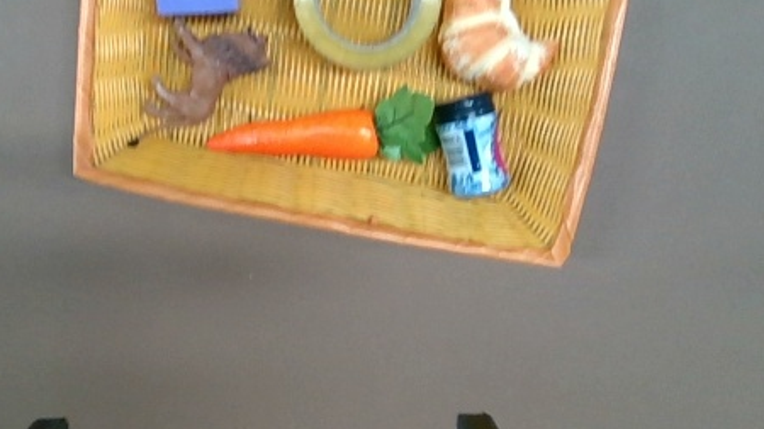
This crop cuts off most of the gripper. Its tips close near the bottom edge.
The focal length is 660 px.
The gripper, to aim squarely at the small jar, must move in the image up.
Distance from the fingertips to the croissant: 15.8 inches.
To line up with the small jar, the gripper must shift right.
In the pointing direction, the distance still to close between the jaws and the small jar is 14.0 inches.
